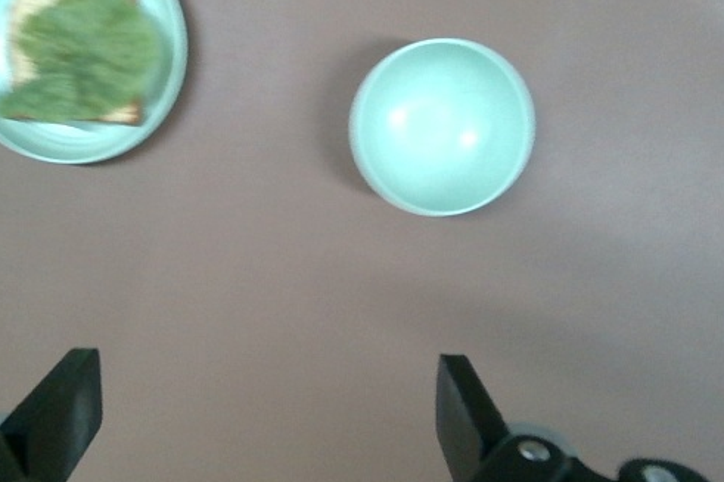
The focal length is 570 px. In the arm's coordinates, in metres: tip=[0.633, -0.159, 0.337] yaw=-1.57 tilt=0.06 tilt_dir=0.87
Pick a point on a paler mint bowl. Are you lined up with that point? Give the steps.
Paler mint bowl: at (441, 124)
Where the gripper would land: (311, 219)
Gap right in the picture ≈ 0.112 m
Gap up in the picture ≈ 0.081 m
Picture right, in the arm's axes = (cos(yaw), sin(yaw)) = (cos(-1.57), sin(-1.57)) = (0.001, -1.000)
Picture up, in the arm's axes = (-sin(yaw), cos(yaw)) = (1.000, 0.001)
Move = gap right × picture right + gap up × picture up = 0.112 × (0.001, -1.000) + 0.081 × (1.000, 0.001) = (0.081, -0.112) m
Goal = tip + move = (0.633, -0.159) + (0.081, -0.112) = (0.714, -0.271) m
Length of the move = √(0.081² + (-0.112)²) = 0.138 m
Lined up (within 0.02 m)? 0.138 ≥ 0.02, so no
